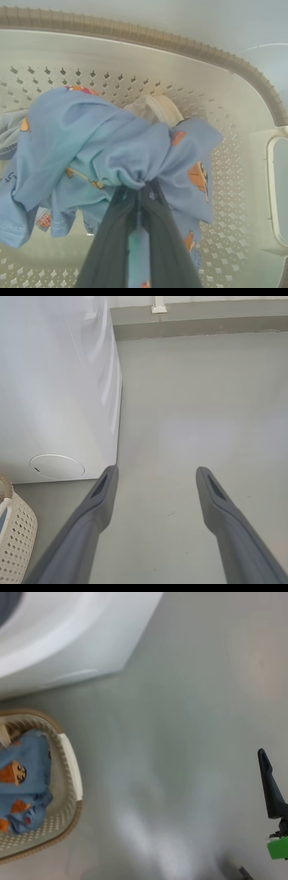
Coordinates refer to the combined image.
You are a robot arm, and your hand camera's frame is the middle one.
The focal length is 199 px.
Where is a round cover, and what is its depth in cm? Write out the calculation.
Position in the image: (57, 467)
Endpoints: (31, 467), (84, 467)
Size in pixels = 84 - 31 = 53 px
Actual size ~ 10.6 cm
Depth = focal length * actual size / size in pixels = 199 * 10.6 / 53 = 39.8 cm
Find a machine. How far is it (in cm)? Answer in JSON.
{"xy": [35, 395], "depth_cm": 25.8}
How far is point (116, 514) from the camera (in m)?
0.423
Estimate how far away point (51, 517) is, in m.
0.425
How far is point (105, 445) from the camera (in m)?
0.387
